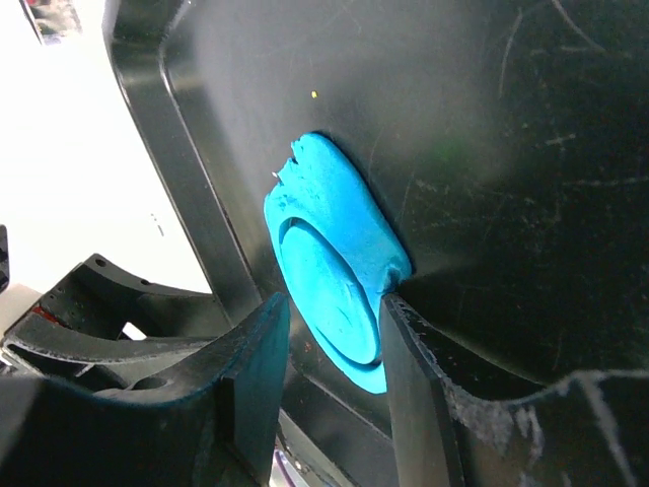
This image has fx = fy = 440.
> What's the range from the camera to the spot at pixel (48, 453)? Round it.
0.03 metres or so.
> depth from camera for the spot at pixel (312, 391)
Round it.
That's 0.28 metres.
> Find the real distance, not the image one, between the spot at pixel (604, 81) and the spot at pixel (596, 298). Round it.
Just about 0.04 metres.
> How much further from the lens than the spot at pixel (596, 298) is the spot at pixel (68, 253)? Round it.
Looks like 0.61 metres.
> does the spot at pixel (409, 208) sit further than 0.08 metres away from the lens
yes
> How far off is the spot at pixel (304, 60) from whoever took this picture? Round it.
Maybe 0.13 metres.
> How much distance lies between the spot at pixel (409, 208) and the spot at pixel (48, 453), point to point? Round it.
Close to 0.10 metres.
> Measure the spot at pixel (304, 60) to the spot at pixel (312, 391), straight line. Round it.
About 0.21 metres apart.
